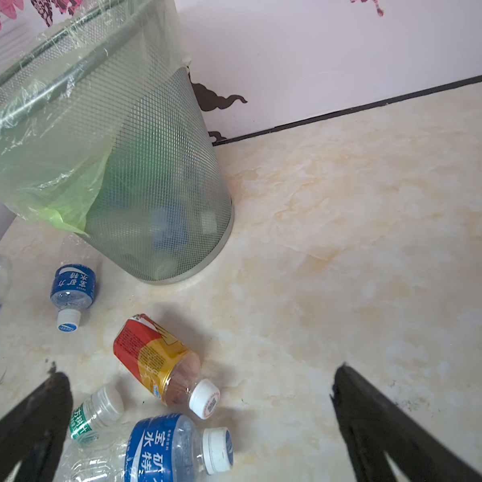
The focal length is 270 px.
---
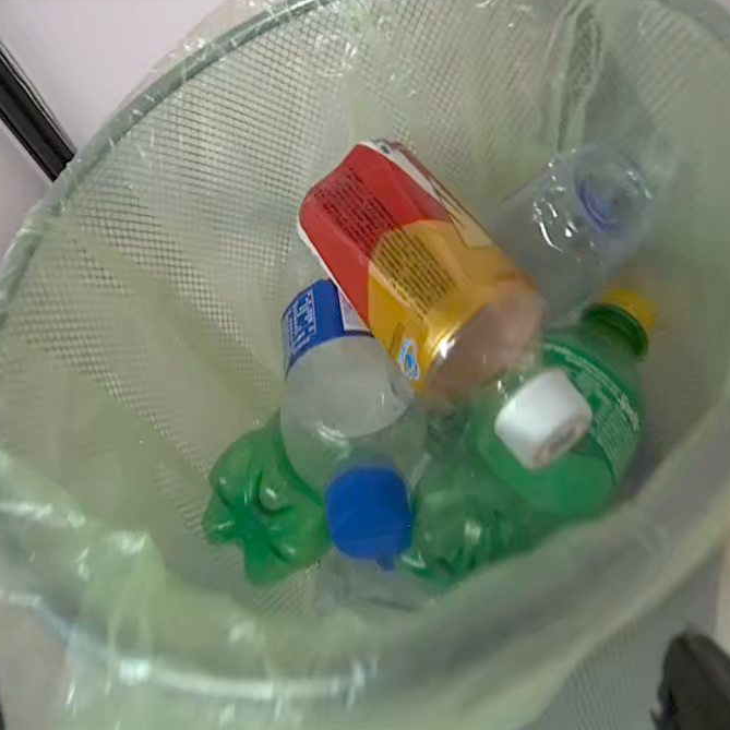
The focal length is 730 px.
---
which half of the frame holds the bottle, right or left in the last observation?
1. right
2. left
1
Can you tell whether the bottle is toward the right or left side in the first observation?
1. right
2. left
2
